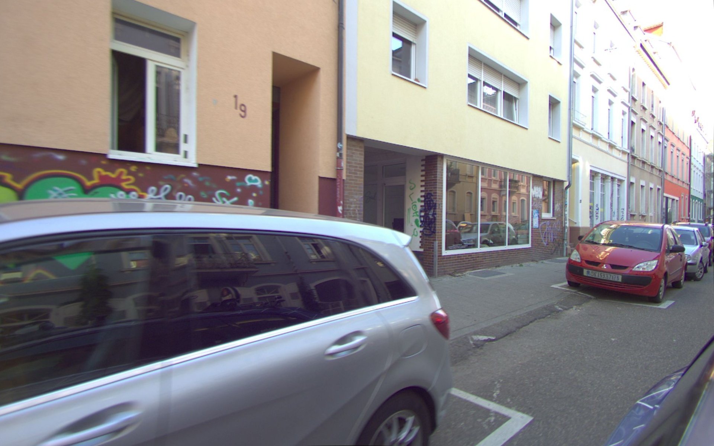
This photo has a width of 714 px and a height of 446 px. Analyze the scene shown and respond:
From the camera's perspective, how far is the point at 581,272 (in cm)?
767

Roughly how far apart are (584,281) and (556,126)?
7.62m

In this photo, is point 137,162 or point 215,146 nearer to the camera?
point 137,162

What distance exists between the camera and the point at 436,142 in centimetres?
835

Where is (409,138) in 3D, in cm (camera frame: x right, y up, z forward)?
(120, 161, 771)

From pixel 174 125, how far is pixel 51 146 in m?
1.44

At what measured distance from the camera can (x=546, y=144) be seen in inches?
489

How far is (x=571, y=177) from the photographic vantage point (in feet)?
45.8

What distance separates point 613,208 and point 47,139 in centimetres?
2174

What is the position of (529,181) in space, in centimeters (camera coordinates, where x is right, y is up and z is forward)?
(586, 119, 1222)

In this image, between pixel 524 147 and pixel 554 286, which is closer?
pixel 554 286

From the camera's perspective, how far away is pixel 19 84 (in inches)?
147

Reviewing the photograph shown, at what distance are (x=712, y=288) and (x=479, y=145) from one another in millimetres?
6078

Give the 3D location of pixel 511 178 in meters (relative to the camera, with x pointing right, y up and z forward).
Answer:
(5.50, 1.33, 12.76)

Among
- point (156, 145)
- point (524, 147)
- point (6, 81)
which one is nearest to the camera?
point (6, 81)

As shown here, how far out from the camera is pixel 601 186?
1732cm

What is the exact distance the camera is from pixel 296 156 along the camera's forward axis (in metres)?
6.73

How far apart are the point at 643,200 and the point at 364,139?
2321 centimetres

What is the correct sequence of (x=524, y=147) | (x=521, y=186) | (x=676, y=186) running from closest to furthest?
(x=524, y=147) → (x=521, y=186) → (x=676, y=186)

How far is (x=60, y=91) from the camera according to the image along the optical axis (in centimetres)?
395

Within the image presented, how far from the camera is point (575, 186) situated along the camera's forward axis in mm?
15568

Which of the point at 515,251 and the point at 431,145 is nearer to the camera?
the point at 431,145

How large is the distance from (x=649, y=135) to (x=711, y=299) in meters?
20.8
